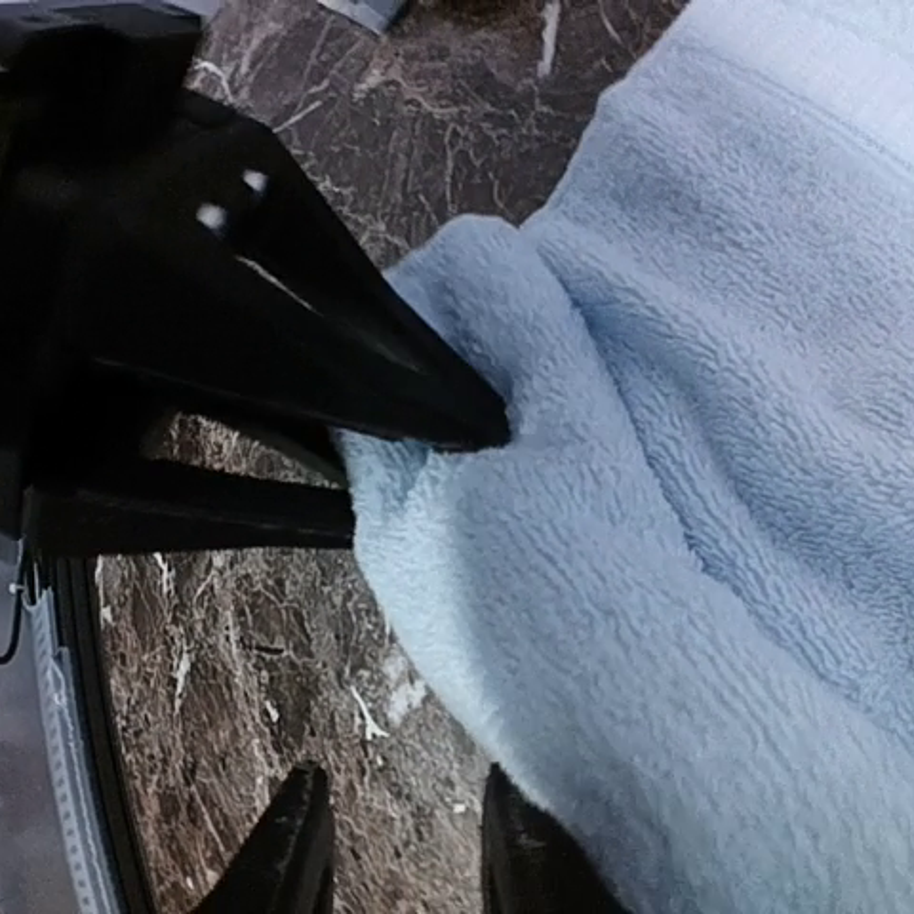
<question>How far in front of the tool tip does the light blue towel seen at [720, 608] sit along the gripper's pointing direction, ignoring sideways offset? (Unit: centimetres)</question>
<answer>0.6cm</answer>
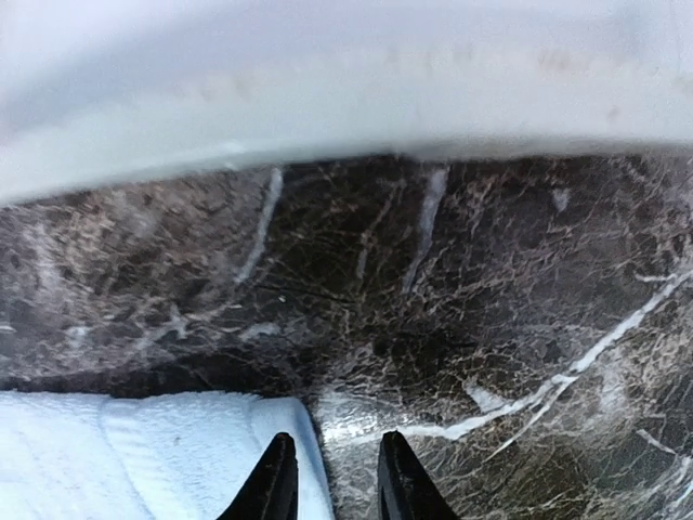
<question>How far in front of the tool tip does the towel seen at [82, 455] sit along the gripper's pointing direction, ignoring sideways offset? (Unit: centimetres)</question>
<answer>1.5cm</answer>
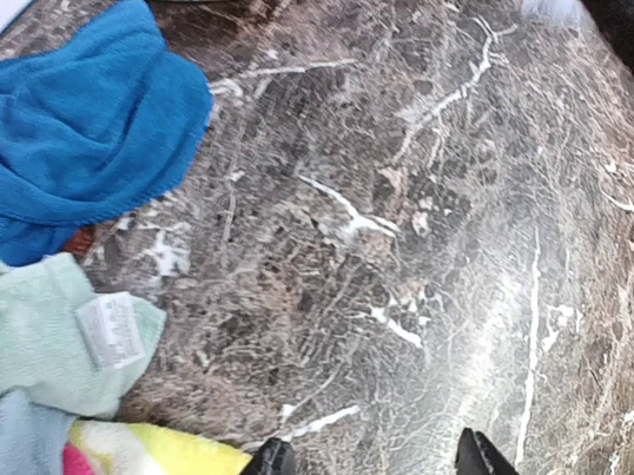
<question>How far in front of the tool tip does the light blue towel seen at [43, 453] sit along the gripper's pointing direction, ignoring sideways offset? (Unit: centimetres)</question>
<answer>0.8cm</answer>
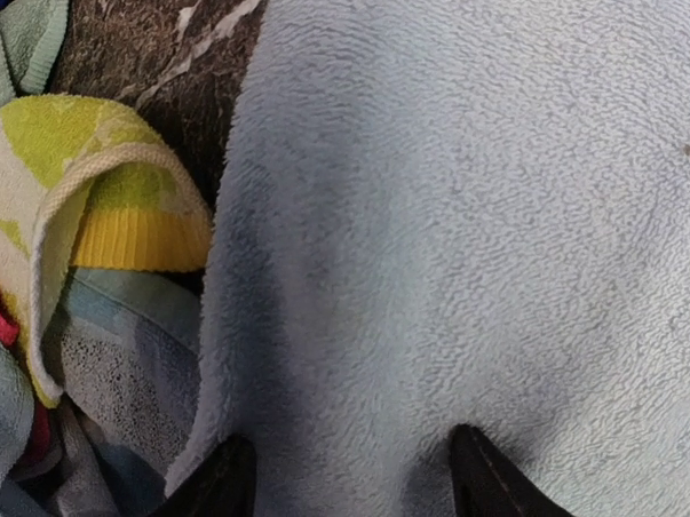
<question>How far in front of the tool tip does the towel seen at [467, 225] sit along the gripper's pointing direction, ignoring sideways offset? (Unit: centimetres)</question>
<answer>0.8cm</answer>
